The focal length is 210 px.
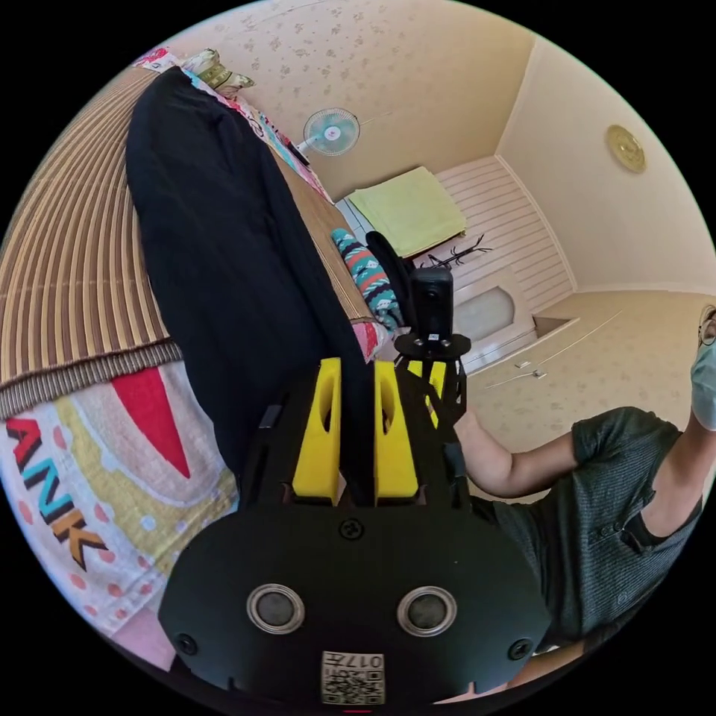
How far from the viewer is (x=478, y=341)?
2437mm

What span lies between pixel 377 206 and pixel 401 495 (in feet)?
8.71

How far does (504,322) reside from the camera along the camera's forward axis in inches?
90.84

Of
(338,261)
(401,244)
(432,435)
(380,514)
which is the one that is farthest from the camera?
(401,244)

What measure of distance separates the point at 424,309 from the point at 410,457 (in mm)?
182

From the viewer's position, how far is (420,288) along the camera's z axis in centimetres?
20.3

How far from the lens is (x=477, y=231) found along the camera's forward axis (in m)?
2.14

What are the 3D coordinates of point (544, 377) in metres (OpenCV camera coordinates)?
(1.219, 0.074, 1.065)

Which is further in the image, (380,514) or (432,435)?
(432,435)

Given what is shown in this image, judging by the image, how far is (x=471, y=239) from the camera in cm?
216.4

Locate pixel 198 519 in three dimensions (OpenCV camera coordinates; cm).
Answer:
(-10.0, 9.5, 8.6)

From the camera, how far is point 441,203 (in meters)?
1.89

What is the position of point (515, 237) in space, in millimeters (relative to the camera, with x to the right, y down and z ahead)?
(2101, -1720, 2044)

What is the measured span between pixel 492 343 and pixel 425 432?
288.3cm

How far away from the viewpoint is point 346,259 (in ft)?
2.27

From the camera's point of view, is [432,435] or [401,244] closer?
[432,435]

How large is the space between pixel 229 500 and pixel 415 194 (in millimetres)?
2835

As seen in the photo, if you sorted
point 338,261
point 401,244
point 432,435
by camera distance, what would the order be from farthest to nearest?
1. point 401,244
2. point 338,261
3. point 432,435

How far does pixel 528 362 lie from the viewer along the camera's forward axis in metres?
1.35

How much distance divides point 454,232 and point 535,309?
150.7cm

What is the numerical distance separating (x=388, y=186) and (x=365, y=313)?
236.4 cm

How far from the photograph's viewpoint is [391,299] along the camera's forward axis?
0.67 metres

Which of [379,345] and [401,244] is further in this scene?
[401,244]
